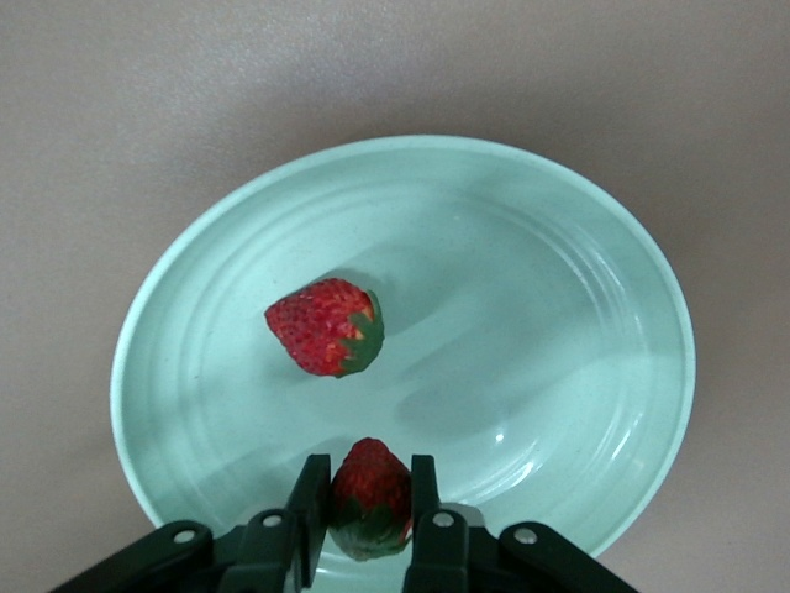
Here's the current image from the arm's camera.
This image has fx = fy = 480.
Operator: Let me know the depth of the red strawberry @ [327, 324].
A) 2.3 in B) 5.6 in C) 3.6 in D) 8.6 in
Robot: B
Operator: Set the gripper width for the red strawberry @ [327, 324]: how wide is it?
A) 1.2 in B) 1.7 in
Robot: A
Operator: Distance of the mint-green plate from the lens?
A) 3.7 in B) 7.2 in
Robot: B
